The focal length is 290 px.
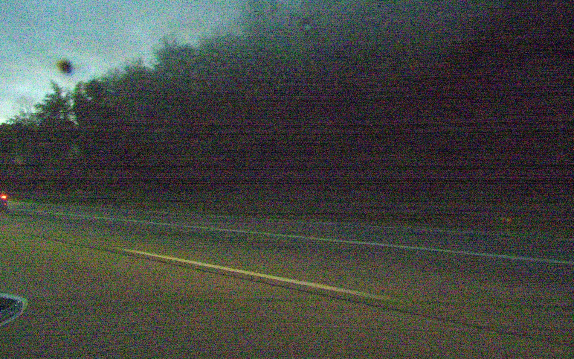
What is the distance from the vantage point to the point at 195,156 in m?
33.2

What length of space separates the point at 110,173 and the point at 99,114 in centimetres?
1582

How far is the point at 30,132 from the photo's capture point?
7756 cm

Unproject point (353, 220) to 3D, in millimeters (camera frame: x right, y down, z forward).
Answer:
(2883, 1497, 12845)

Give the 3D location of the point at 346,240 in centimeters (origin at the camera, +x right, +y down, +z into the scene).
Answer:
(169, 155, 844)

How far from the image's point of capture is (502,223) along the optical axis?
10.3 metres

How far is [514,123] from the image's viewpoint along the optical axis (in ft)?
71.1

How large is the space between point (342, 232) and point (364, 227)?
1706mm

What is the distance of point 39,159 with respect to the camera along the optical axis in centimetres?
5958

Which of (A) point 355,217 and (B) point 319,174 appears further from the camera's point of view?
(B) point 319,174

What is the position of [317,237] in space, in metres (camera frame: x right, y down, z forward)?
(0.90, 1.55, 8.95)

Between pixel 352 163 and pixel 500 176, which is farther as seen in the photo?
pixel 352 163

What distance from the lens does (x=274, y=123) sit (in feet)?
97.5

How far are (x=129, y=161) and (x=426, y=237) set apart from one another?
45887mm

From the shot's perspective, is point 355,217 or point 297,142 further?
point 297,142

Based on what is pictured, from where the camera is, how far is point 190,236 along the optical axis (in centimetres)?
917

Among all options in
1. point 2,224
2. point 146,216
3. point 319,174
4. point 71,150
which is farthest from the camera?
point 71,150

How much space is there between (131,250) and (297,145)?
83.2 ft

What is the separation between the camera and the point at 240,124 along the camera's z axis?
32.8 metres

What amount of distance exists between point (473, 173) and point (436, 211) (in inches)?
445

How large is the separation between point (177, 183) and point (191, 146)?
4864 mm

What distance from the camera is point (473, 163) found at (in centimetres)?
2014

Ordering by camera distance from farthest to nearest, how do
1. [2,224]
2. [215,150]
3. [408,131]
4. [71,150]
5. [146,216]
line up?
[71,150] → [215,150] → [408,131] → [146,216] → [2,224]
